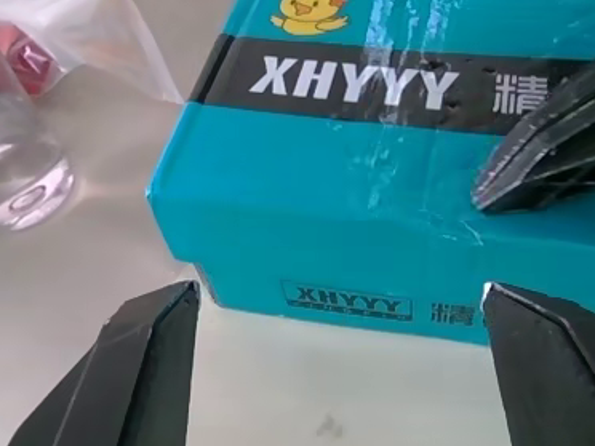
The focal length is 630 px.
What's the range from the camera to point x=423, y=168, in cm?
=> 20.1 cm
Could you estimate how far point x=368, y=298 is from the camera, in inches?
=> 9.0 in
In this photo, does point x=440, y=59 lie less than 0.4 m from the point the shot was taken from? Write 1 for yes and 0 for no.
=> 1
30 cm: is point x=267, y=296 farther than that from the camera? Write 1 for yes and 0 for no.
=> 0
